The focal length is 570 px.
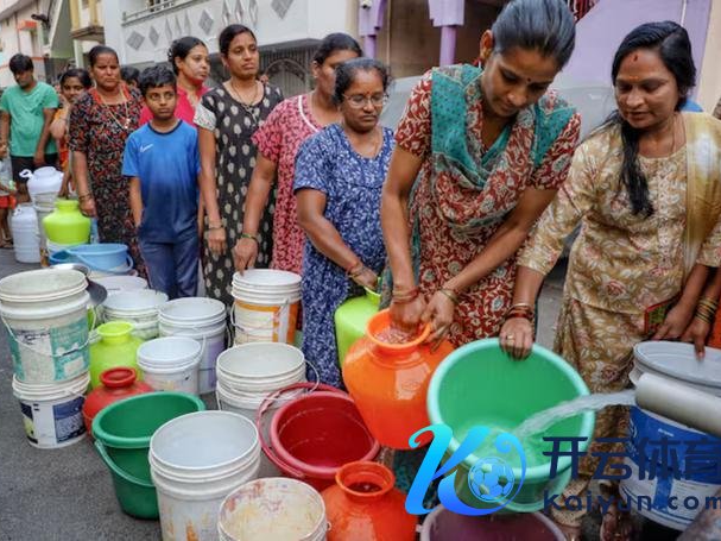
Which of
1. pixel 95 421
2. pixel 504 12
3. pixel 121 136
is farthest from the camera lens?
pixel 121 136

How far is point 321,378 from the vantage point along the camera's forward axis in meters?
2.57

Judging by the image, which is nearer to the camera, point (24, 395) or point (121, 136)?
point (24, 395)

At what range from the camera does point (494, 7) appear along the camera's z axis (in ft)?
34.0

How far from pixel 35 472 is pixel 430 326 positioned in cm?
215

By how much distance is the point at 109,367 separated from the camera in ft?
9.90

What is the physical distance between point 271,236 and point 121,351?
3.37ft

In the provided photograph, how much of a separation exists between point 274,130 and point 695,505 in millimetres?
2325

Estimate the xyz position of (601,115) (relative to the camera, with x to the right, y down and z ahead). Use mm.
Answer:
(2042, -1308, 4790)

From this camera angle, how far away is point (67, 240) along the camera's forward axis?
4.69 metres

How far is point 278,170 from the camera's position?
2930 millimetres

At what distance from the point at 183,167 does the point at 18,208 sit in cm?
380

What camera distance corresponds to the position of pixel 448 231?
177 cm

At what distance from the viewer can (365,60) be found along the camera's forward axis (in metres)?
2.43

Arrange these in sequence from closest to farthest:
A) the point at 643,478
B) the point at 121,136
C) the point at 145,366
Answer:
1. the point at 643,478
2. the point at 145,366
3. the point at 121,136

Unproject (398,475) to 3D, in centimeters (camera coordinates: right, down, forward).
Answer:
(14, 74, 206)

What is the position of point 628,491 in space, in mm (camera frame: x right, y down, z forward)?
(905, 744, 1905)

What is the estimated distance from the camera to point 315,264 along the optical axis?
8.14ft

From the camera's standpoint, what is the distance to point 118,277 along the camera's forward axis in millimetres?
3864

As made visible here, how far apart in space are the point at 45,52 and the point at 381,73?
106 ft

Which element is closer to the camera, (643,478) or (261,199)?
(643,478)

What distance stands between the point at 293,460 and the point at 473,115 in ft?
4.26

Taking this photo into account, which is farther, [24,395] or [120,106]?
[120,106]
